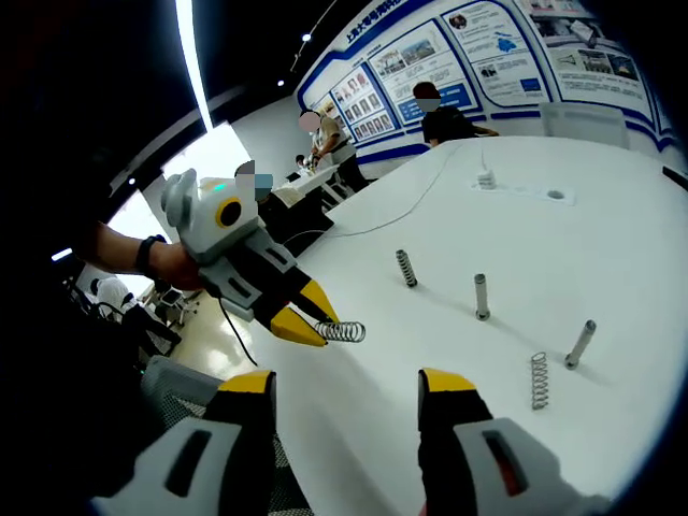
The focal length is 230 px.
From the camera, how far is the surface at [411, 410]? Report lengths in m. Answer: 0.176 meters from the camera.
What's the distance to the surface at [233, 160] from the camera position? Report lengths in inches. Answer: The surface at [233, 160] sits about 147.5 inches away.
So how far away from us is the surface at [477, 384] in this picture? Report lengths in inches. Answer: It's about 6.4 inches away.
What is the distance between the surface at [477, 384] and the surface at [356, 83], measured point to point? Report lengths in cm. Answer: roughly 357.1 centimeters
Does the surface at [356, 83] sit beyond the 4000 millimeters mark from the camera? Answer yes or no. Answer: no
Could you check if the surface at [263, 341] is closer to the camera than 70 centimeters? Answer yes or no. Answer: yes
